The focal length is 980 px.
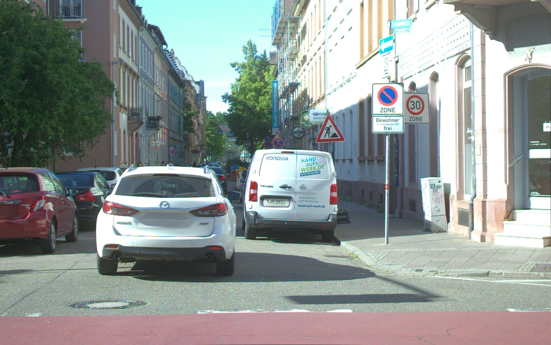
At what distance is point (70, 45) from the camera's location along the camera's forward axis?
30.6 metres

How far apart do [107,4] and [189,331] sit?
160 ft

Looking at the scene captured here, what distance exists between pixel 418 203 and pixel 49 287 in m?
15.1

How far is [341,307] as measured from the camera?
32.8 feet

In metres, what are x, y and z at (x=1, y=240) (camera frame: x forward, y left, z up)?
(17.21, 4.77, -1.24)

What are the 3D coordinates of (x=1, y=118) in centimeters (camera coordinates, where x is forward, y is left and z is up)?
(2837, 784, 146)

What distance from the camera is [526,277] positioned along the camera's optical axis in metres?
13.3

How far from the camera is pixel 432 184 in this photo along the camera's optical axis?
23.7 meters

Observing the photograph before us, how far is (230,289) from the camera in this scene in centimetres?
1164

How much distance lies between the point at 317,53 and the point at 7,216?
4366 cm

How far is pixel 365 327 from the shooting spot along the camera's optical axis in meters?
8.59

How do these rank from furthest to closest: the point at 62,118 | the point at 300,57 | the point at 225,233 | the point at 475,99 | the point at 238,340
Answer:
the point at 300,57 > the point at 62,118 > the point at 475,99 > the point at 225,233 > the point at 238,340

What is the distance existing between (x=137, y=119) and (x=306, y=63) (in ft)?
42.7

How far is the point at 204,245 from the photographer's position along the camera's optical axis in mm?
11989

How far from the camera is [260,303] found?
10.3 metres

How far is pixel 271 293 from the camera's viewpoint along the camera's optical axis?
11169 mm

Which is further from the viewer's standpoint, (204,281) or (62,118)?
(62,118)

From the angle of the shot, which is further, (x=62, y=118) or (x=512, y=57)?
(x=62, y=118)

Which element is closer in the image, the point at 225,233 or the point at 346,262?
the point at 225,233

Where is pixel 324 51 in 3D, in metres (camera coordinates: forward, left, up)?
(53.13, -2.74, 6.31)

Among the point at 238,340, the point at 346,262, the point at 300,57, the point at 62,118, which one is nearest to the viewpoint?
the point at 238,340

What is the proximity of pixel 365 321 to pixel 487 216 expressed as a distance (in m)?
9.18

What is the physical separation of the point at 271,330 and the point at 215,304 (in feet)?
6.09
